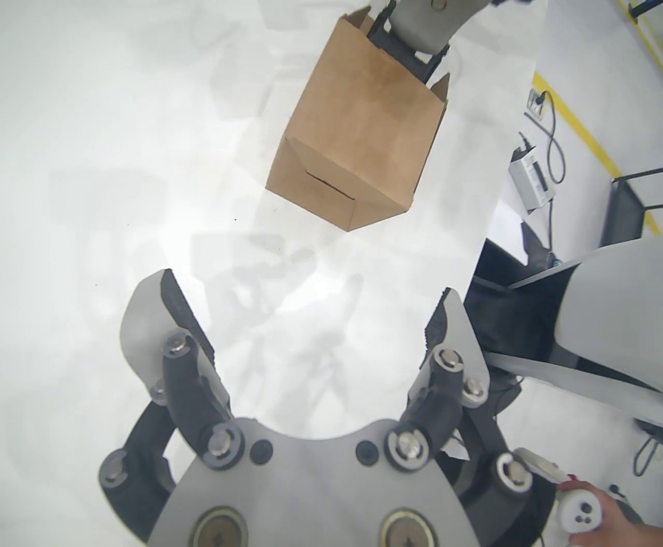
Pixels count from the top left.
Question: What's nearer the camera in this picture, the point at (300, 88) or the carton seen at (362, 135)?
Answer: The carton seen at (362, 135) is closest.

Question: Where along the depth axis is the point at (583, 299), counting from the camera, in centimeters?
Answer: I'd estimate 31.7 centimeters.

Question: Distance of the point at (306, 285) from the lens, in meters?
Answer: Depth: 0.211 meters.

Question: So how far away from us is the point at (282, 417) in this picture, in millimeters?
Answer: The point at (282, 417) sits about 205 millimeters away.

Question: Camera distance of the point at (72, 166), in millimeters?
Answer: About 155 millimeters.

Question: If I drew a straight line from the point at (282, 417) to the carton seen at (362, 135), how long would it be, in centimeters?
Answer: I'd say 21.5 centimeters.

